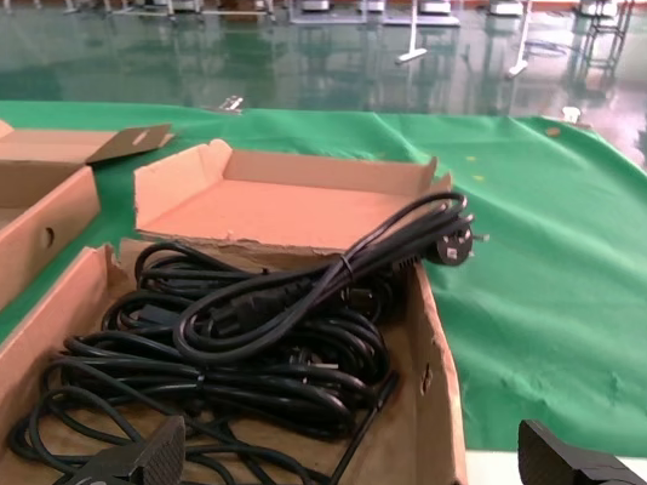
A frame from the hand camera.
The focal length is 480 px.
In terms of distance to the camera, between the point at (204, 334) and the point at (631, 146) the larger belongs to the point at (631, 146).
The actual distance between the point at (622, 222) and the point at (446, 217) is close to 25.7 centimeters.
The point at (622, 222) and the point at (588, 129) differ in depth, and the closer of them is the point at (622, 222).
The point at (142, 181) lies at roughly 42.2 centimeters from the camera.
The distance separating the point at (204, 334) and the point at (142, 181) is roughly 18.7 centimeters.
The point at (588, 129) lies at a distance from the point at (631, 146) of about 207.6 centimeters.
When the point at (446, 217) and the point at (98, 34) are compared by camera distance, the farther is the point at (98, 34).
